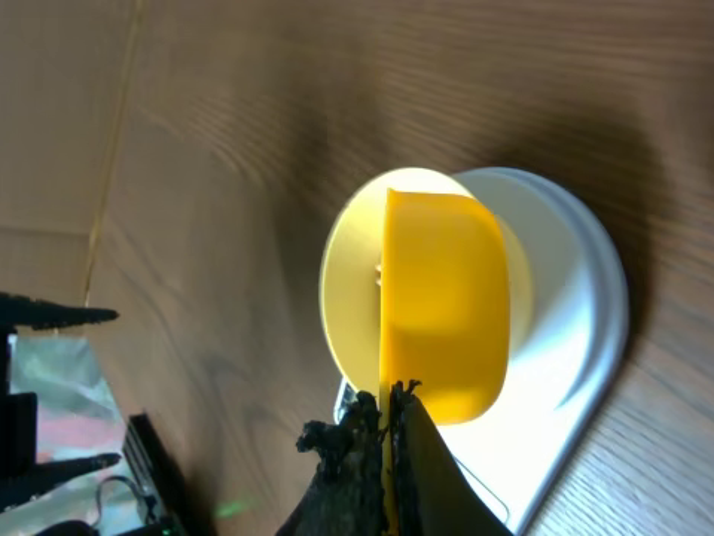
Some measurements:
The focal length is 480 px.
Which of the two, pixel (x=451, y=291) or pixel (x=510, y=474), is further from the camera? Answer: pixel (x=510, y=474)
Need depth of pixel (x=580, y=286) from the camera. [metres] Answer: 0.212 metres
Straight-line distance, pixel (x=573, y=462) to pixel (x=580, y=286)? [metres] Answer: 0.100 metres
Relative to the camera, is pixel (x=576, y=471) farther off than pixel (x=87, y=420)? Return a boolean. Answer: false
Need the closer of pixel (x=298, y=276) and pixel (x=573, y=462) to the camera. Answer: pixel (x=573, y=462)
Could you work out the distance between pixel (x=576, y=471) and pixel (x=87, y=420)? [metres] Answer: 1.062 metres
